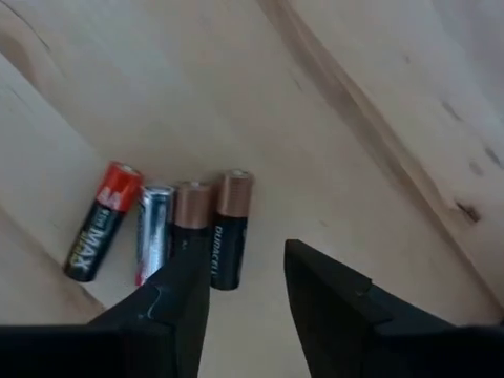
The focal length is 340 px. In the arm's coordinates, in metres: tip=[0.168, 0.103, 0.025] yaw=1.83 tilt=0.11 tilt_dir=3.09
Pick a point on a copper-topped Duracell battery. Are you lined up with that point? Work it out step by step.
Copper-topped Duracell battery: at (227, 244)
Spot straight below the gripper: (241, 221)
Gap right in the image ≈ -0.006 m
Gap up in the image ≈ -0.009 m
Image right, in the arm's axes = (cos(yaw), sin(yaw)) = (cos(1.83), sin(1.83)) = (-0.256, 0.967)
Image up, in the arm's axes = (-sin(yaw), cos(yaw)) = (-0.967, -0.256)
Move = gap right × image right + gap up × image up = -0.006 × (-0.256, 0.967) + (-0.009) × (-0.967, -0.256) = (0.010, -0.003) m
Goal = tip + move = (0.168, 0.103) + (0.010, -0.003) = (0.178, 0.100) m
Length of the move = √(0.010² + (-0.003)²) = 0.010 m
Lined up (within 0.02 m)? 0.010 < 0.02, so yes
